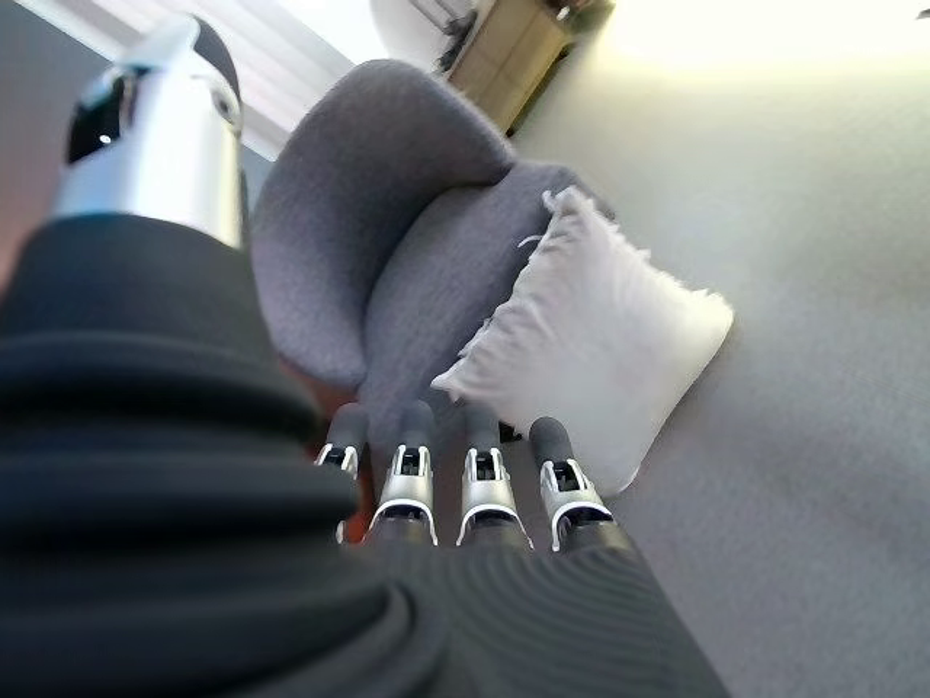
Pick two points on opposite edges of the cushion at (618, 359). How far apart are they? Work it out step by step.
Actual size ≈ 32.6 cm
Opposite edges: (514, 293), (679, 398)
Size in the image = √((679 − 514)² + (398 − 293)²) = 196 px
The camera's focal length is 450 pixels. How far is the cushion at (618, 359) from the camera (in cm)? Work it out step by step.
Distance from the camera = focal length × actual size / size in the image = 450 × 32.6 / 196 = 74.8 cm
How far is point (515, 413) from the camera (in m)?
0.763
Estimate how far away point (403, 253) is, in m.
1.231
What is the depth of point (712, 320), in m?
0.779
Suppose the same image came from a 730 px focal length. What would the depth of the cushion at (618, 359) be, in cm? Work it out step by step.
Distance from the camera = focal length × actual size / size in the image = 730 × 32.6 / 196 = 121.4 cm
